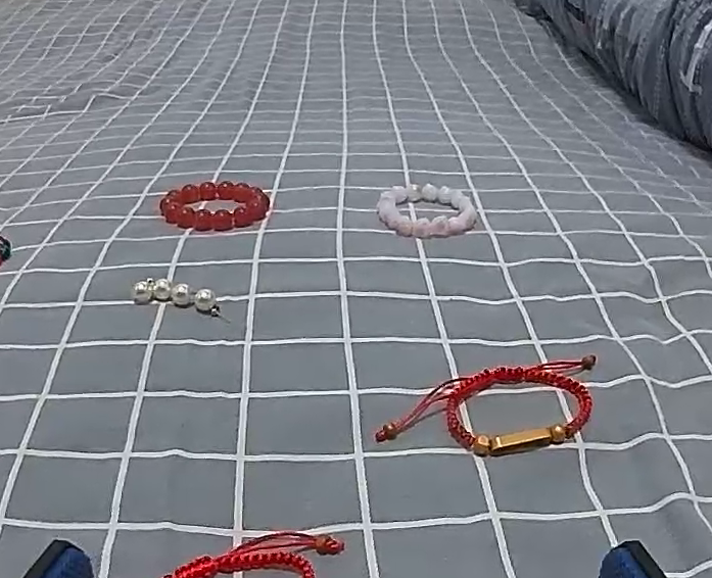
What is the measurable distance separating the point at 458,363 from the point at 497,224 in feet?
0.50

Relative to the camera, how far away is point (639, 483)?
0.804 ft

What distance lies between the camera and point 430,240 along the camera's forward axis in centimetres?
40.0

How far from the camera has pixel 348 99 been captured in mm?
688

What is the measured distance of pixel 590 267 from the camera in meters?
0.38

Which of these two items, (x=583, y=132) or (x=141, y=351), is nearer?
(x=141, y=351)

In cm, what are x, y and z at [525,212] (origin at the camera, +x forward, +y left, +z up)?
(44.3, -12.2, 5.7)

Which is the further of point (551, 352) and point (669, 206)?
point (669, 206)

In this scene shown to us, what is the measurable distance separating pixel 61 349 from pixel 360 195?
243mm

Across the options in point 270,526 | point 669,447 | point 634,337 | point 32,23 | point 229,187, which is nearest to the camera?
point 270,526

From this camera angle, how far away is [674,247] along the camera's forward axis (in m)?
0.40

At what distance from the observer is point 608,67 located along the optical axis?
32.03 inches

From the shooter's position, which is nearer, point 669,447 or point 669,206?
point 669,447

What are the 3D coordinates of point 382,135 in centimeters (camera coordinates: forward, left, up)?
(58.7, -2.5, 14.7)

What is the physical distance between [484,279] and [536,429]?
12.2 cm

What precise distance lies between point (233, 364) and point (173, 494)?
8.1cm

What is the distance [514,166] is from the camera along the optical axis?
52.5 centimetres

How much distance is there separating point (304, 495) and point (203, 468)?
4.4cm

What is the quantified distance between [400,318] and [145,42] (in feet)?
2.61

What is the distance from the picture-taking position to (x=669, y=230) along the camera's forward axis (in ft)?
1.40

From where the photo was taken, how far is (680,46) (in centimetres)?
59.4

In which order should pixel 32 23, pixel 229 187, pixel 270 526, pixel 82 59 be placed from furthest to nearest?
1. pixel 32 23
2. pixel 82 59
3. pixel 229 187
4. pixel 270 526

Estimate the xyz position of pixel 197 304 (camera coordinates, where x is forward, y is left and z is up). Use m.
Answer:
(0.330, 0.084, -0.007)
